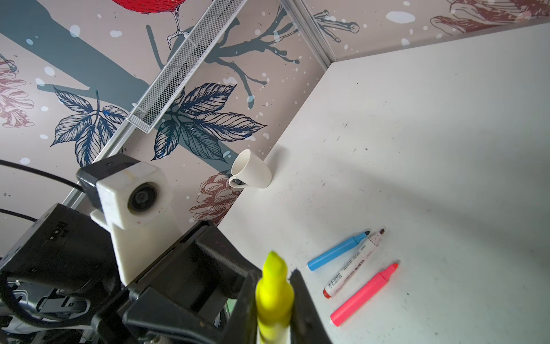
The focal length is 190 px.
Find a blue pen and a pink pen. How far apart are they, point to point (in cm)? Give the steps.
Blue pen: at (337, 249), depth ≈ 32.2 cm
Pink pen: at (364, 295), depth ≈ 26.6 cm
Offset in the image plane ≈ 4.2 cm
Depth offset = 32.2 - 26.6 = 5.6 cm
Total distance = sqrt(offset in the image plane^2 + depth offset^2) = sqrt(4.2^2 + 5.6^2) = 7.0 cm
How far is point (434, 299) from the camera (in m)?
0.227
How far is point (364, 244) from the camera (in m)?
0.294
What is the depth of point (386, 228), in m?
0.300
